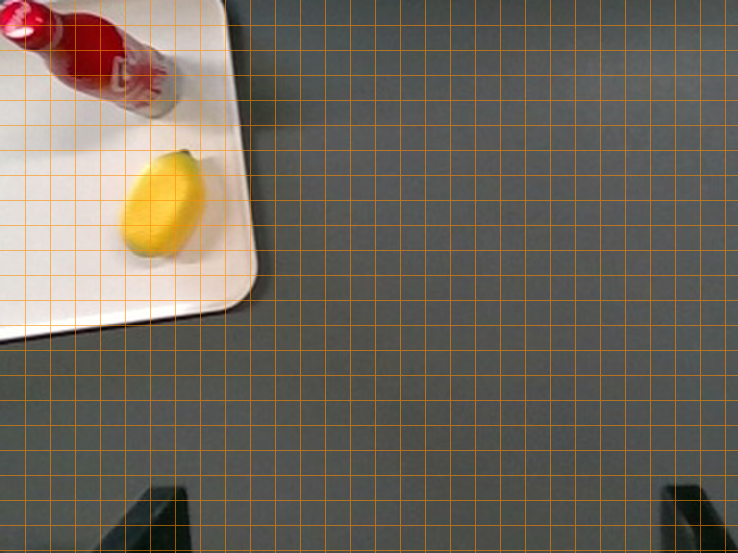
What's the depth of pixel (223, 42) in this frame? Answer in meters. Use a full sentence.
Looking through the camera, pixel (223, 42) is about 0.654 metres away.

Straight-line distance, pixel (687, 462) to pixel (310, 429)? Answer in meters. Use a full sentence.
The straight-line distance between pixel (687, 462) and pixel (310, 429) is 0.299 metres.

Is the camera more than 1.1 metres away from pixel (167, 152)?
no

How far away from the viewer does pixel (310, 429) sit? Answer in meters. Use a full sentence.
Looking through the camera, pixel (310, 429) is about 0.654 metres away.

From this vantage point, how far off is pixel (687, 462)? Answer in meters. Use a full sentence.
Pixel (687, 462) has a depth from the camera of 0.618 metres.

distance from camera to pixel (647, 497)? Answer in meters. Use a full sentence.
Relative to the camera, pixel (647, 497) sits at a depth of 0.623 metres.

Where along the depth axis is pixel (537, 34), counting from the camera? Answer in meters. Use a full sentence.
The camera is separated from pixel (537, 34) by 0.625 metres.

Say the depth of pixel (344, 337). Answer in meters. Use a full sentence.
The estimated depth of pixel (344, 337) from the camera is 0.649 metres.

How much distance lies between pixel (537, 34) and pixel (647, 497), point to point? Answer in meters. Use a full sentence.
Measured in 3D, the distance from pixel (537, 34) to pixel (647, 497) is 0.381 metres.

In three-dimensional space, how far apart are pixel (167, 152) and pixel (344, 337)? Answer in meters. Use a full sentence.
The segment joining pixel (167, 152) and pixel (344, 337) has a length of 0.206 metres.

